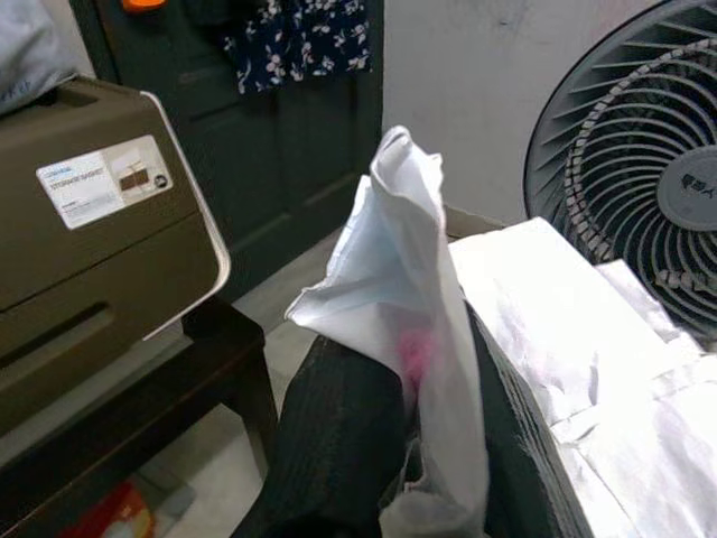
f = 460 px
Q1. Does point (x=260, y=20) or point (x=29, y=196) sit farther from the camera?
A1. Point (x=260, y=20)

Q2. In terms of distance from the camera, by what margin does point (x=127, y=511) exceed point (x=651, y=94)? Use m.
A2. 0.349 m

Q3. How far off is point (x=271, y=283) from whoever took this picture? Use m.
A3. 1.241 m

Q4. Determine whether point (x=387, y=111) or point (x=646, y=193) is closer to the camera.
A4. Point (x=646, y=193)

